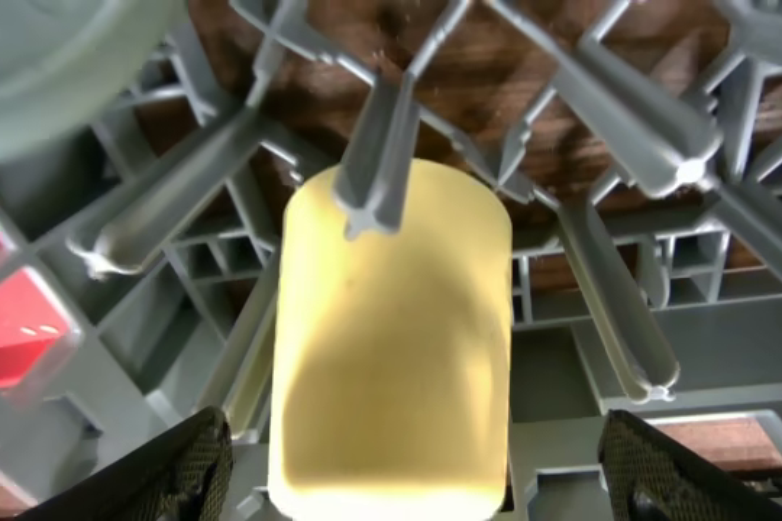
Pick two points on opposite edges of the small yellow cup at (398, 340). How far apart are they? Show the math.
Physical span ≈ 6.2 cm
Opposite edges: (275, 337), (509, 344)
Apparent span = √((509 - 275)² + (344 - 337)²) = 234 px
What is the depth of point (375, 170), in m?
0.089
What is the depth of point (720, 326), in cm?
17.4
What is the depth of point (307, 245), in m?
0.122
